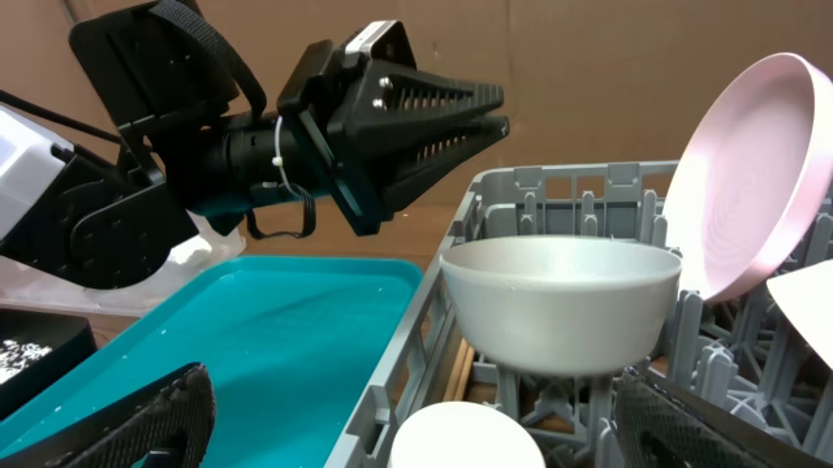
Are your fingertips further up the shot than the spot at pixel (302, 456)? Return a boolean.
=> True.
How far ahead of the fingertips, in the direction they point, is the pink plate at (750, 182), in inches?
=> 8.8 in.
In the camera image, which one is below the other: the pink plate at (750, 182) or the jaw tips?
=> The jaw tips.
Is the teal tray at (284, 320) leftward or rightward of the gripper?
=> Left.
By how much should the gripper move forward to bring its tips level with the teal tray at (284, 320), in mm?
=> 295 mm.
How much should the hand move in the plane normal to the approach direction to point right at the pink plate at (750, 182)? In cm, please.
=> 24.5 cm right; 2.2 cm down.
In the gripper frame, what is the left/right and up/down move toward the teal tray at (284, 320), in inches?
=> 5.4 in left; 7.8 in down.
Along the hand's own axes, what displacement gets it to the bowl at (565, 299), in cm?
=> 6.3 cm right; 2.7 cm down; 7.6 cm forward.
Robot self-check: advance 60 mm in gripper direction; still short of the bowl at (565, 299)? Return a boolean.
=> True
